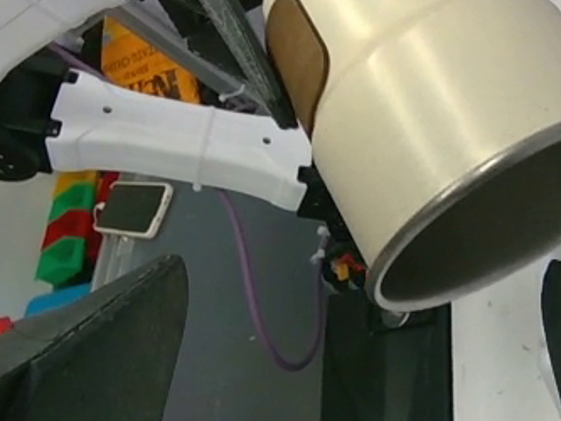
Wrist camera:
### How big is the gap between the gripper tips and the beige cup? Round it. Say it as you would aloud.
Five centimetres

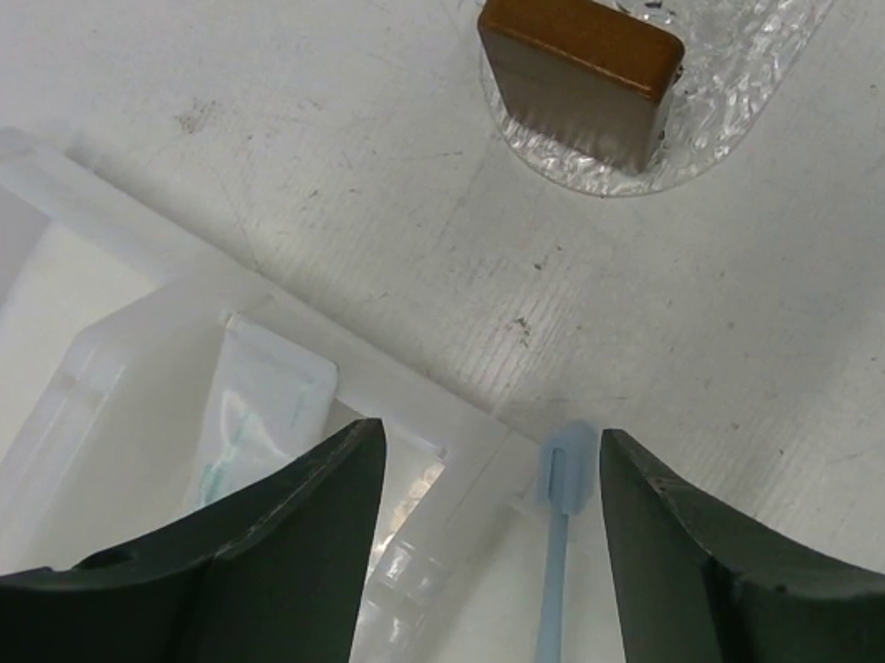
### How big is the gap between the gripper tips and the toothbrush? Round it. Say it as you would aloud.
Seven centimetres

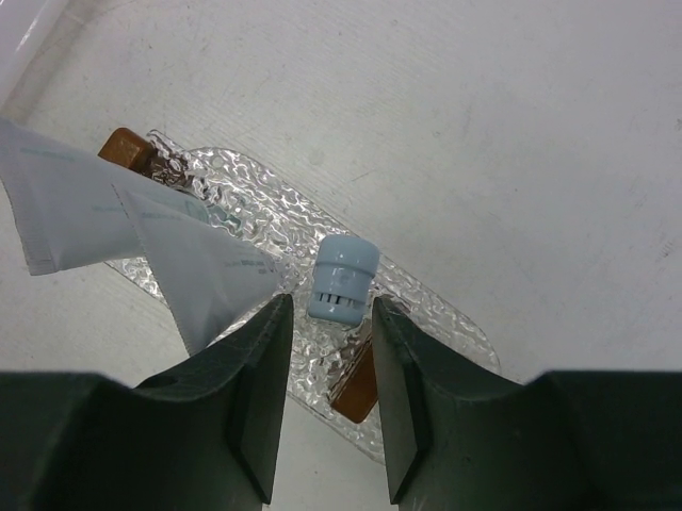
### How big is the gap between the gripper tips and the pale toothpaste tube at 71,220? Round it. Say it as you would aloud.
Nine centimetres

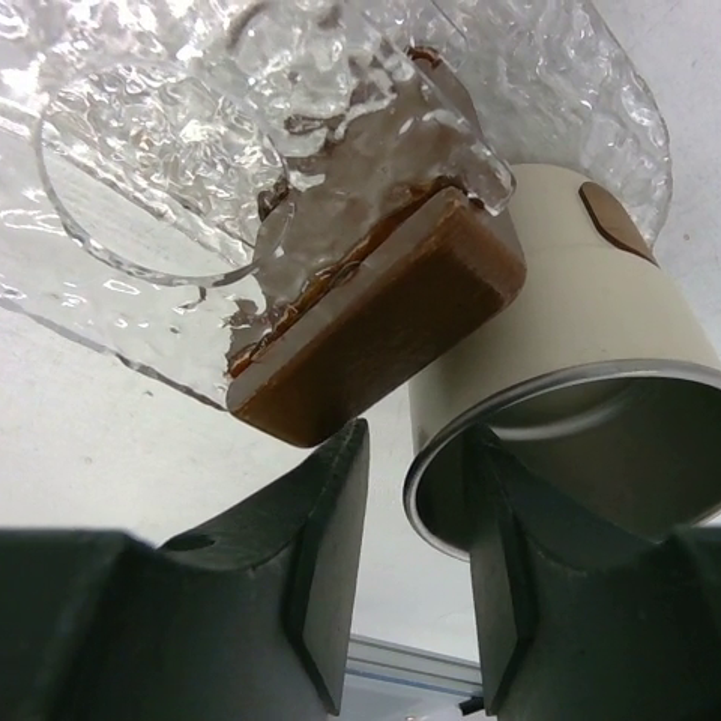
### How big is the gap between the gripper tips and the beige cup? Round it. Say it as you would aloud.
Seven centimetres

